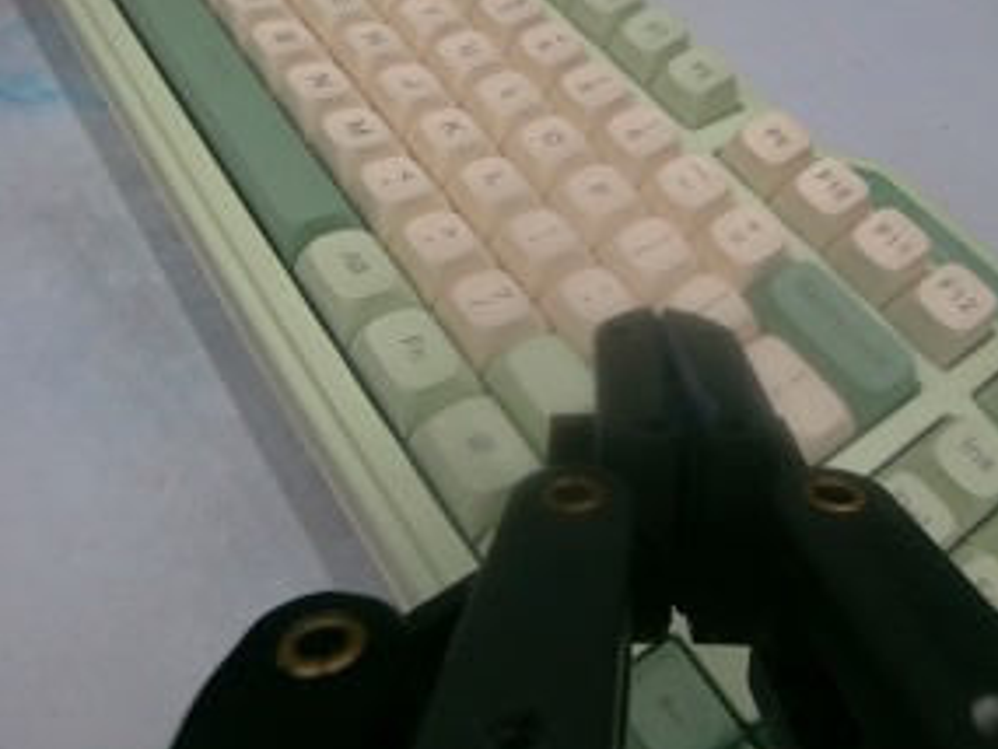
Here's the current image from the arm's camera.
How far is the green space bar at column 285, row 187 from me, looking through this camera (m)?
0.160m.
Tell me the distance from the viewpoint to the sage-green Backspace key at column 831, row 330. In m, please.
0.155m.
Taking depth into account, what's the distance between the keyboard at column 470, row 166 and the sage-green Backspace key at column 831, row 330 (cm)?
8.6cm.
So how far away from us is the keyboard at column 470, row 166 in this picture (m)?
0.170m.
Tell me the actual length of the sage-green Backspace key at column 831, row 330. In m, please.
0.036m.
